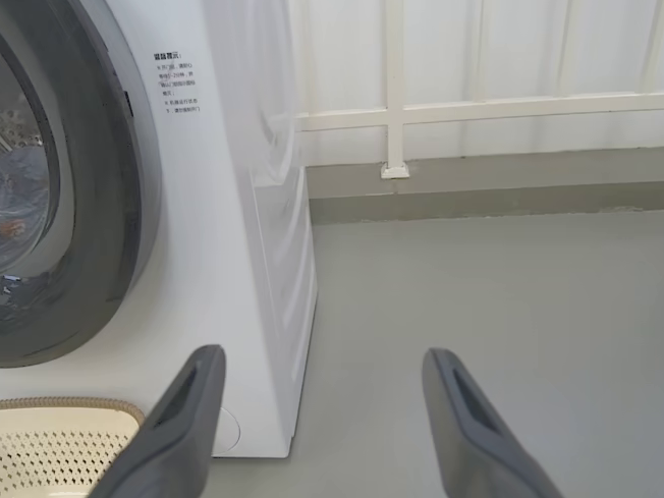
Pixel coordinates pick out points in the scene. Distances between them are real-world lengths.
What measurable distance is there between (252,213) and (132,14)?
189 mm

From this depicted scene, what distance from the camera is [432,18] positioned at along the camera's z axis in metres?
1.145

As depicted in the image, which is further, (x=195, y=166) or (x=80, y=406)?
(x=80, y=406)

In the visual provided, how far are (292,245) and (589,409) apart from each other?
44.1 cm

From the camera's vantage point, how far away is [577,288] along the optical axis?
2.973 ft

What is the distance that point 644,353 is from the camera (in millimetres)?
733

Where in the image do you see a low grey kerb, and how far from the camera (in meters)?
(625, 183), 1.170 meters

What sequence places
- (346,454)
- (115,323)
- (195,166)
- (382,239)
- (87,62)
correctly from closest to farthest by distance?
1. (87,62)
2. (195,166)
3. (115,323)
4. (346,454)
5. (382,239)

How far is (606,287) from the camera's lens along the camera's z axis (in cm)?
90.3

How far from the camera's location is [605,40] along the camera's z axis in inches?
46.04

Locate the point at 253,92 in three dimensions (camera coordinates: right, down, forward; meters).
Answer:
(-0.078, -0.155, 0.502)

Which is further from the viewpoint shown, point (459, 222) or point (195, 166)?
point (459, 222)

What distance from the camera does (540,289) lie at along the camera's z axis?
91.7 cm

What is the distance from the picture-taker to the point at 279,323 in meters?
0.572

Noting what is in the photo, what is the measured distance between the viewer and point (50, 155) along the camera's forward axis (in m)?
0.409

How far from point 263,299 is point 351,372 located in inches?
11.83

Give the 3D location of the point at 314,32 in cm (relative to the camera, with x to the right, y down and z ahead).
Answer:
(-4.0, -48.4, 114.3)

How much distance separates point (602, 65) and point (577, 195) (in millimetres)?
304

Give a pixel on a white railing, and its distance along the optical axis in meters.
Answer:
(573, 101), 1.205 meters
